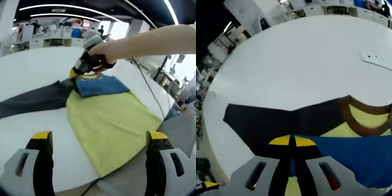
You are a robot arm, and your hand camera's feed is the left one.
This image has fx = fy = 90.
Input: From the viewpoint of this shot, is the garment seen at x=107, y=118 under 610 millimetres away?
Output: yes
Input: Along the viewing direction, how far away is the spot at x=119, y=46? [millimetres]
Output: Depth: 180 millimetres.
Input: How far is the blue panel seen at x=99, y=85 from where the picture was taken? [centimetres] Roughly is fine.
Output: It's about 42 centimetres away.
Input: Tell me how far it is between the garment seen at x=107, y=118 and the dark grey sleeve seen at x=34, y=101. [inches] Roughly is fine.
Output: Roughly 11 inches in a straight line.
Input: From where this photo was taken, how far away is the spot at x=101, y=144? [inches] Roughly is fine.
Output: I'd say 8 inches.
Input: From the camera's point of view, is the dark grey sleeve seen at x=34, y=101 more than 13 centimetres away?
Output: yes
